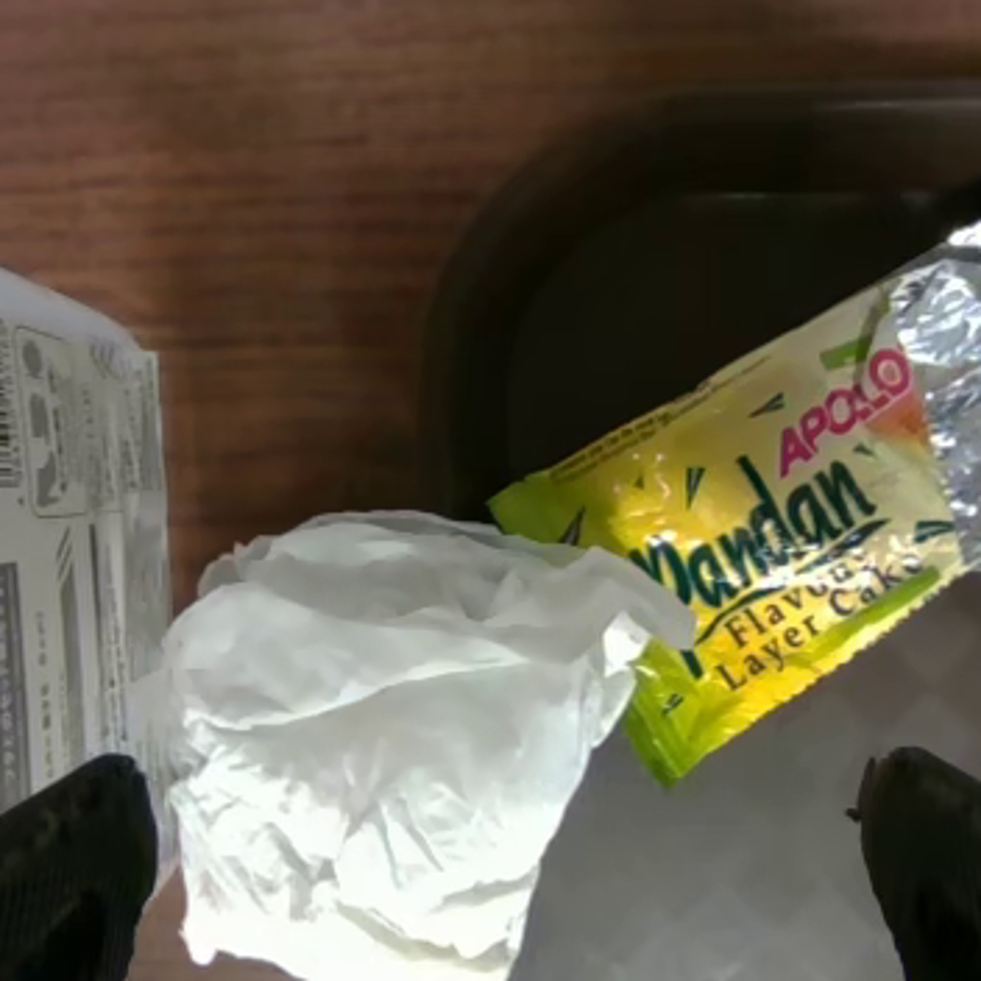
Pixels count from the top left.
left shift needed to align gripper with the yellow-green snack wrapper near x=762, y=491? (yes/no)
No

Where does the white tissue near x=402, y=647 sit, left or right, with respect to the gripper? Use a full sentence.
With respect to the fingers, the white tissue near x=402, y=647 is located on the left.

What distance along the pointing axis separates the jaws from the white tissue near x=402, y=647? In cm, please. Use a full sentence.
The axial distance from the jaws to the white tissue near x=402, y=647 is 2.5 cm.

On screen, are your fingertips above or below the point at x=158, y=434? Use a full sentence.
The fingertips appear below the point at x=158, y=434 in the picture.

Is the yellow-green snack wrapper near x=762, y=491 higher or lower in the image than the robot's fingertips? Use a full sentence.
In the image, the yellow-green snack wrapper near x=762, y=491 appears higher than the robot's fingertips.

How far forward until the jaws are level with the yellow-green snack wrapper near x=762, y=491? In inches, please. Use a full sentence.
In the pointing direction, the distance still to close between the jaws and the yellow-green snack wrapper near x=762, y=491 is 2.2 in.

